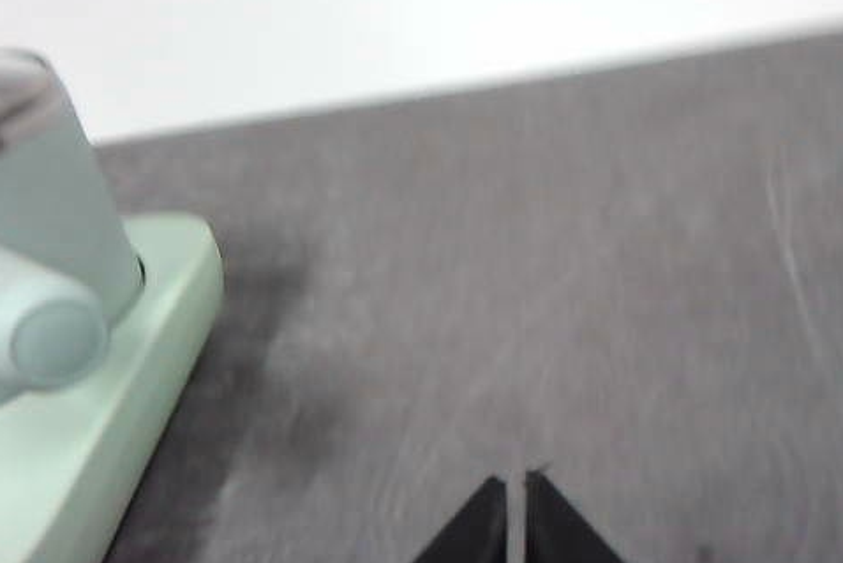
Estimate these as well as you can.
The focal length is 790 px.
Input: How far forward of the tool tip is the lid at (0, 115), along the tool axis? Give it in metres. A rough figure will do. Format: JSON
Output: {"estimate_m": 0.17}
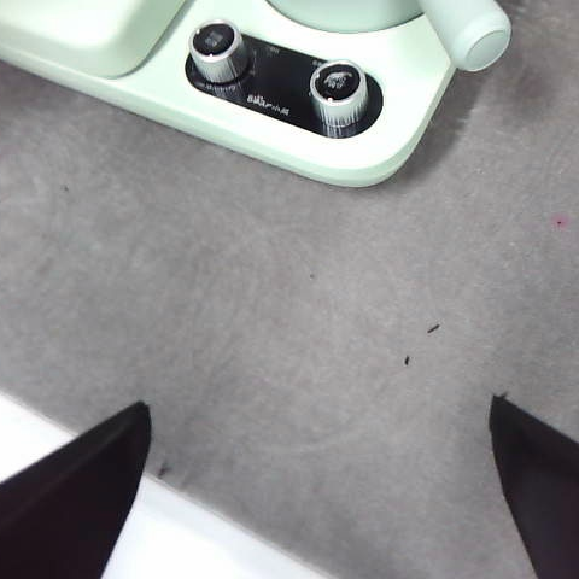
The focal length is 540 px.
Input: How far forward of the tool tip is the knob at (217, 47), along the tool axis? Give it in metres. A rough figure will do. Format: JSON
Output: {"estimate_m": 0.26}
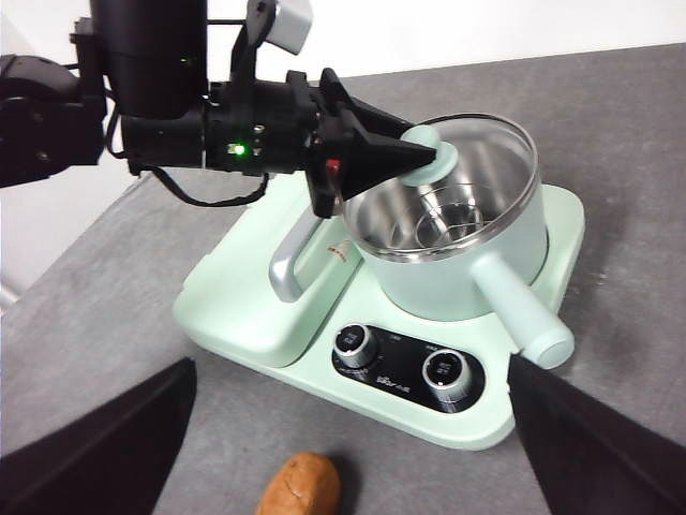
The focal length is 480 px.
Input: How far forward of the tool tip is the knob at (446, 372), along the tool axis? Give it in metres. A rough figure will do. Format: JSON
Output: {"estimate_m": 0.19}
